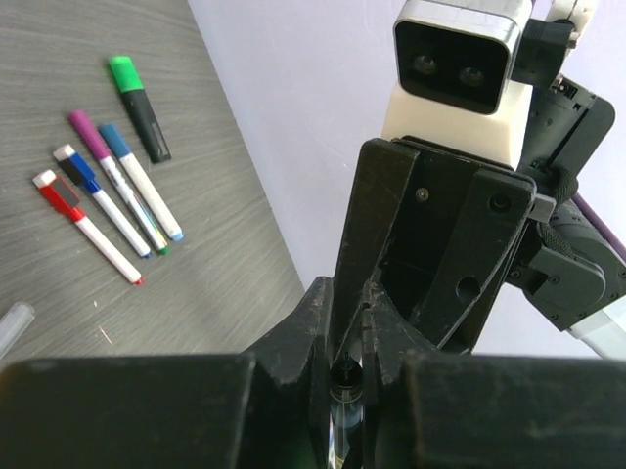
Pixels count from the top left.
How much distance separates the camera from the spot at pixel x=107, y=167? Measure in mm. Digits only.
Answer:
378
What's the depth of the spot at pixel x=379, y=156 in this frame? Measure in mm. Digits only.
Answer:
162
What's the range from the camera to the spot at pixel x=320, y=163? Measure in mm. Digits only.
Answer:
667
